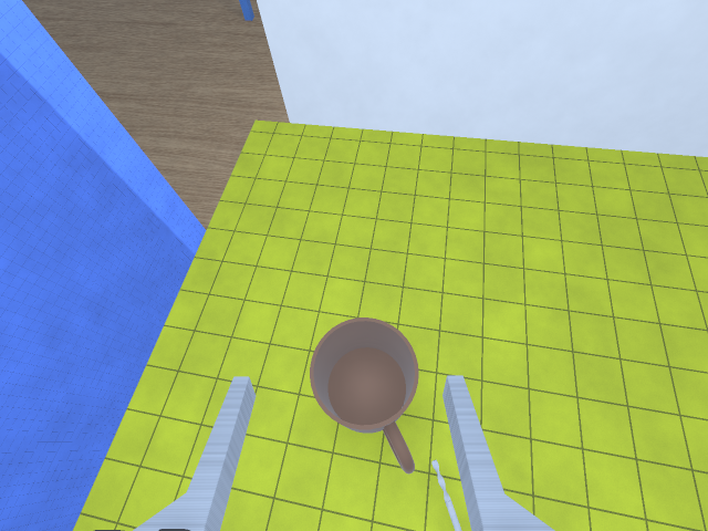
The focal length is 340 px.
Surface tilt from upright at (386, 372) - 90 deg
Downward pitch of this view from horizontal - 62 deg
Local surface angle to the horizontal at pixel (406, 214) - 0 deg
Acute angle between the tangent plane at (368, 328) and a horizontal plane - 90 deg
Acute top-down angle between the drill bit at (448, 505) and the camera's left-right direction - 74 deg
